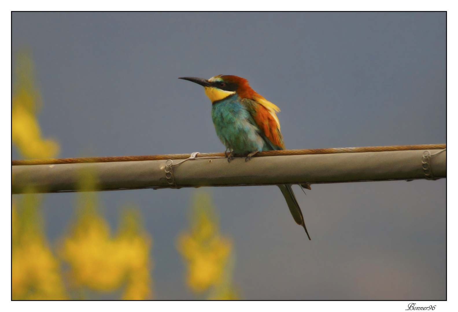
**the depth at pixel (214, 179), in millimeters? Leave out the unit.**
585

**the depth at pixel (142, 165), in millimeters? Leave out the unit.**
584

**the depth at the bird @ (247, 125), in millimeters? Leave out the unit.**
735

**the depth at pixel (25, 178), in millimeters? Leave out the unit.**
573

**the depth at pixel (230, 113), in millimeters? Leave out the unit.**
751

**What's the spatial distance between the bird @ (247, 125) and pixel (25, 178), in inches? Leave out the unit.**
11.7

